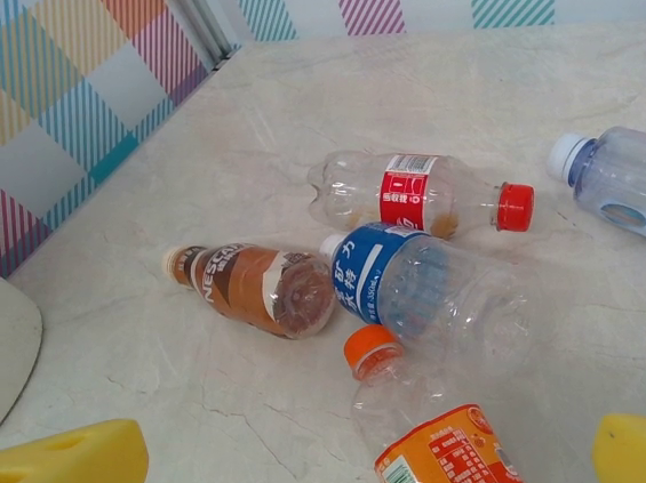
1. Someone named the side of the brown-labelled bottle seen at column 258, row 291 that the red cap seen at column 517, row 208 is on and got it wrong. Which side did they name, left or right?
Left
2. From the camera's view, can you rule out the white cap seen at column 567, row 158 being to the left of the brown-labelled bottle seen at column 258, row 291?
Yes
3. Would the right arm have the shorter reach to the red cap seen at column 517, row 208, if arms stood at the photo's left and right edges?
Yes
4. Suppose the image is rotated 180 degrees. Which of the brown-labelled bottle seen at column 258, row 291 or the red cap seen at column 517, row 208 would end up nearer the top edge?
The brown-labelled bottle
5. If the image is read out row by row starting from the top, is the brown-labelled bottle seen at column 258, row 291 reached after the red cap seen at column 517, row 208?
Yes
